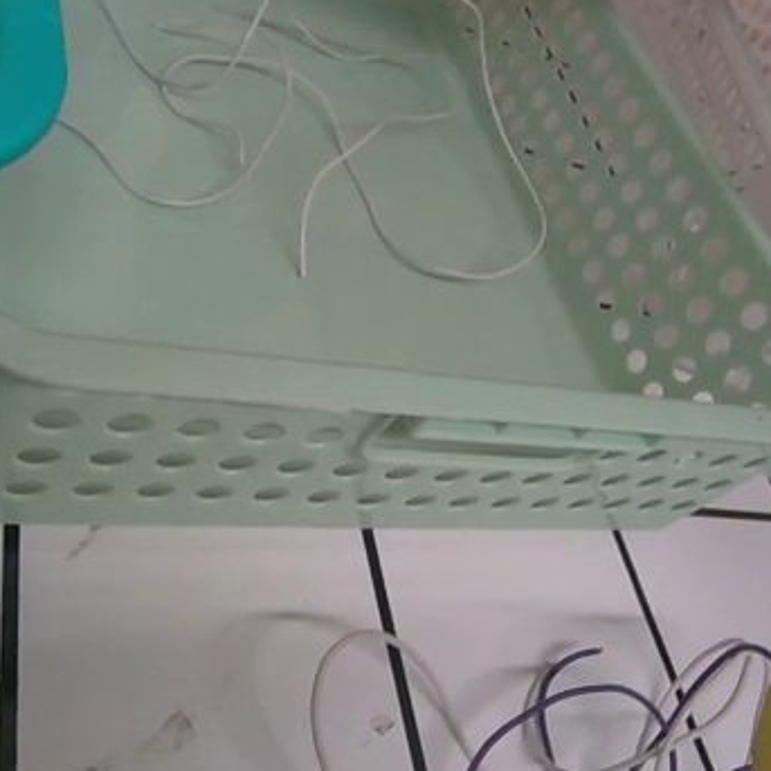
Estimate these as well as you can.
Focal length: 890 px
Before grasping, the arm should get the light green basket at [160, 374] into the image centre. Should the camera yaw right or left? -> left
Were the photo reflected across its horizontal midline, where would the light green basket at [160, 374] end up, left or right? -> left
